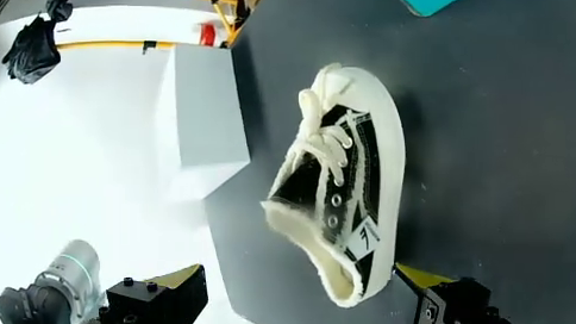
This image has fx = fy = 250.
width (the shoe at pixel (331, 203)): 12.2 cm
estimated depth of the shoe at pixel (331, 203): 20.9 cm
